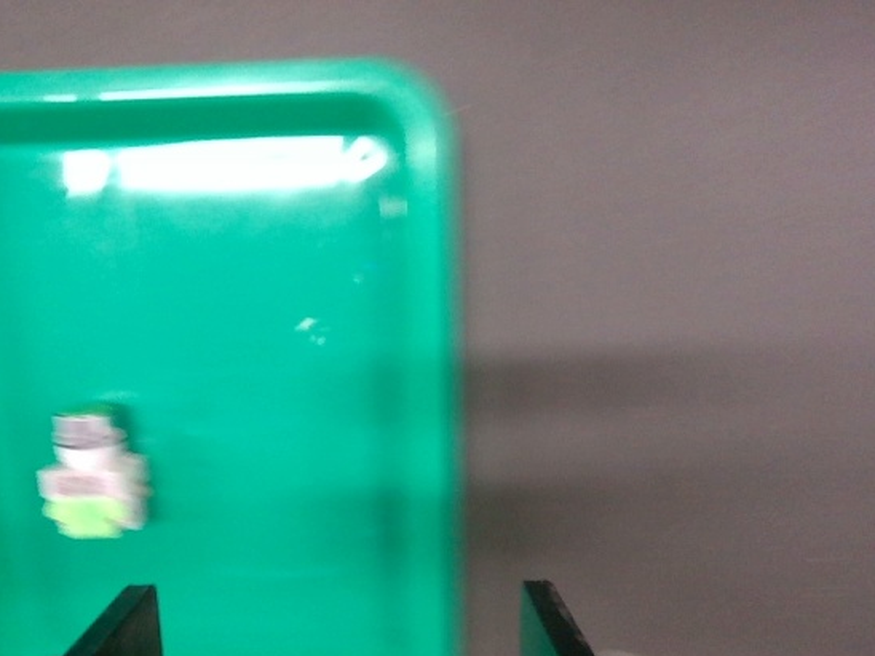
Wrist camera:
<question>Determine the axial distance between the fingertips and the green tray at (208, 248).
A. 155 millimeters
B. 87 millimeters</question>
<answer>A.</answer>
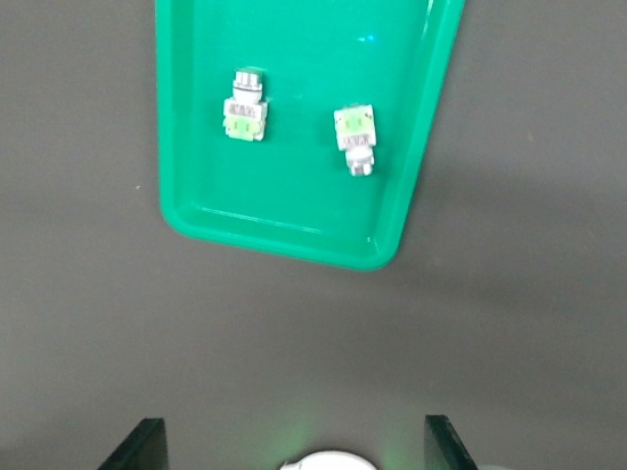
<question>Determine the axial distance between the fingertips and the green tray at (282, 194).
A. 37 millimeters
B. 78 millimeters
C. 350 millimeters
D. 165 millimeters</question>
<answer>C.</answer>
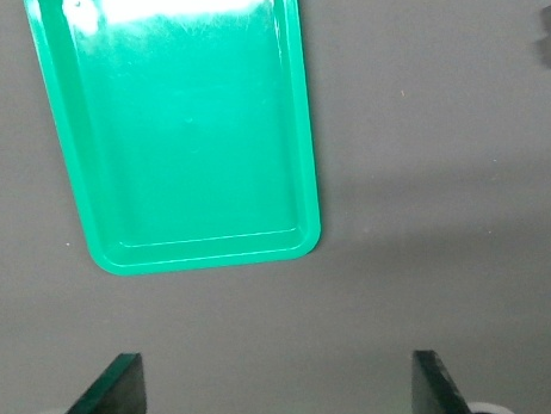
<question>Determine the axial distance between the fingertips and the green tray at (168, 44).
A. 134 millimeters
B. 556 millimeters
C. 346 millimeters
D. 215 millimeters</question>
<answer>C.</answer>
